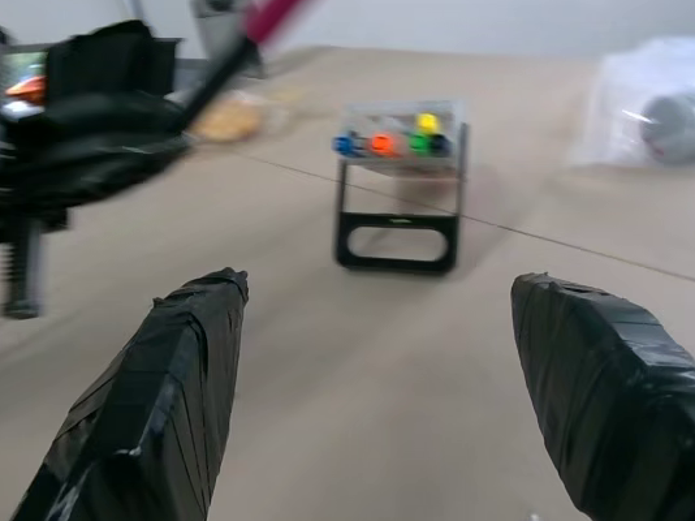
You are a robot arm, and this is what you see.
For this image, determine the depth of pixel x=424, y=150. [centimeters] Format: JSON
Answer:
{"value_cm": 29.1}
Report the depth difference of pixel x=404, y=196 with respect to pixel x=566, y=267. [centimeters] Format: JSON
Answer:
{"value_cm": 9.1}
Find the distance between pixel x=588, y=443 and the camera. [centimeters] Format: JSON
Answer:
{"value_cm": 7.2}
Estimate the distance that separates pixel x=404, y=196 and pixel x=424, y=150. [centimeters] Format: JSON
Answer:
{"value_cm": 9.7}
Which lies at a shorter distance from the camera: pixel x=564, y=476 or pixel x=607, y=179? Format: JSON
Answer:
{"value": "pixel x=564, y=476"}
